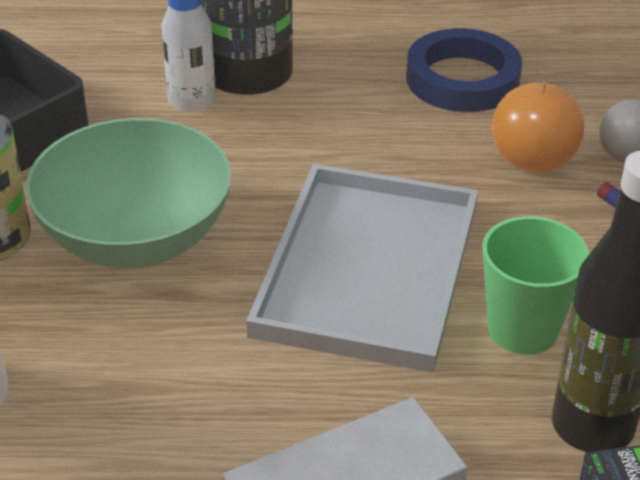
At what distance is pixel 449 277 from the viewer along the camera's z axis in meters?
0.99

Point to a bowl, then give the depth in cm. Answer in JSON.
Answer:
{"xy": [129, 191], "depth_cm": 108.7}

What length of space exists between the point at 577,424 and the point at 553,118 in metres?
0.30

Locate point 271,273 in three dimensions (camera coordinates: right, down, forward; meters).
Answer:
(-0.038, 0.026, 0.996)

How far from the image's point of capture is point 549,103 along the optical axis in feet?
3.54

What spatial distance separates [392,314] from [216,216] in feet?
0.52

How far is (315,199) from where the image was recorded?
42.87 inches

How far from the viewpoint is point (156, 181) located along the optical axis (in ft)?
3.57

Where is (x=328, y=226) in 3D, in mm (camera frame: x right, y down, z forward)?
(7, -11, 1062)

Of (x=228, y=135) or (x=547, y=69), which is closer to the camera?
(x=228, y=135)

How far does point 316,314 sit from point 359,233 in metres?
0.10

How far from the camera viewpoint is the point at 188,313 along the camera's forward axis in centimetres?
98.8

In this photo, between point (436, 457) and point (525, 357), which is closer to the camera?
point (436, 457)

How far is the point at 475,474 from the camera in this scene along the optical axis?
0.87 metres

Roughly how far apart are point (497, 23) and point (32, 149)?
0.50 metres

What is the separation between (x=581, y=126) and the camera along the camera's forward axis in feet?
3.58

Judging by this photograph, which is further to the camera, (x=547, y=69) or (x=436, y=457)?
(x=547, y=69)

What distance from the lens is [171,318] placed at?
983 mm
